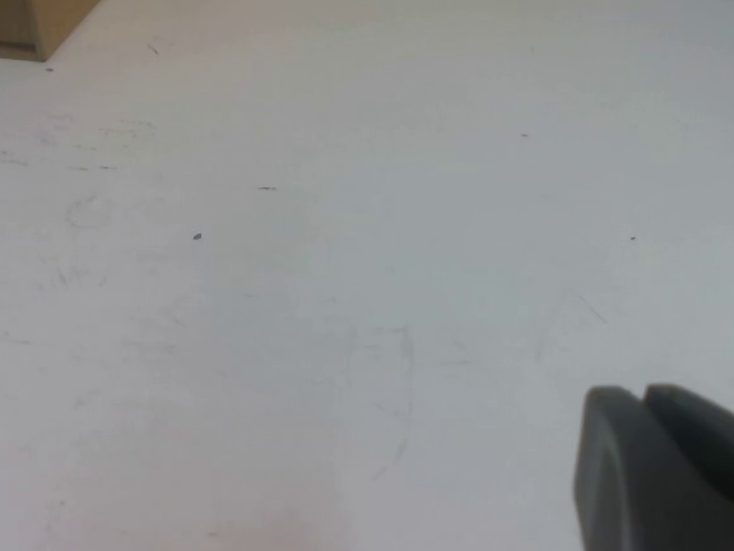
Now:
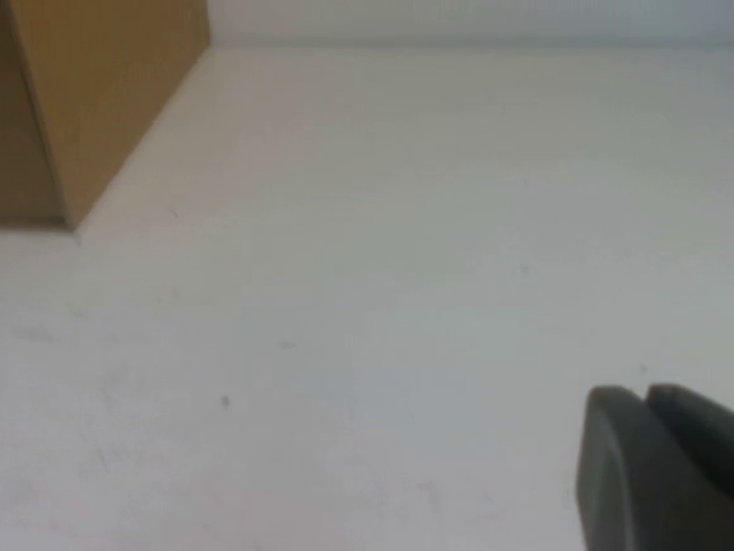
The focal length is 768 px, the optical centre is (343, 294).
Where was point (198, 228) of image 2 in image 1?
[180, 68]
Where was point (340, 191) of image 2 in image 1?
[335, 44]
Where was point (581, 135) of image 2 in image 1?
[595, 9]
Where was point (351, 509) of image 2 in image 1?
[324, 357]
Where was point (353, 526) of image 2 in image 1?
[325, 373]
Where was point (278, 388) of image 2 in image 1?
[256, 236]
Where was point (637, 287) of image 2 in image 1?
[637, 165]
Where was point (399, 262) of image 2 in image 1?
[392, 121]
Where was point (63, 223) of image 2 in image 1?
[34, 53]
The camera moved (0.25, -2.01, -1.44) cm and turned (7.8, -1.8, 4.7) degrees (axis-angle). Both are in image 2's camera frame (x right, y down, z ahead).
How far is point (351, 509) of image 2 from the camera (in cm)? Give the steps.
In image 1: (324, 357)
Lens distortion: small
Without the rotation = (324, 357) rotated by (-7.8, 1.8, -4.7) degrees = (358, 464)
Disparity in y = 464 - 509 = -45 px
Pixels from centre = 464 - 294 = 170 px
Depth = (focal length × move down - pixels from centre × move ahead) / disparity = (768 × (-2.01) - 170 × (-1.44)) / (-45) = (-1543.68 - (-244.8)) / (-45) = -1298.88 / (-45) = 28.9 cm
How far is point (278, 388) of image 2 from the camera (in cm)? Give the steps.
In image 1: (256, 236)
Lens distortion: small
Without the rotation = (256, 236) rotated by (-7.8, 1.8, -4.7) degrees = (280, 347)
Disparity in y = 347 - 388 = -41 px
Pixels from centre = 347 - 294 = 53 px
Depth = (focal length × move down - pixels from centre × move ahead) / disparity = (768 × (-2.01) - 53 × (-1.44)) / (-41) = (-1543.68 - (-76.32)) / (-41) = -1467.36 / (-41) = 35.8 cm
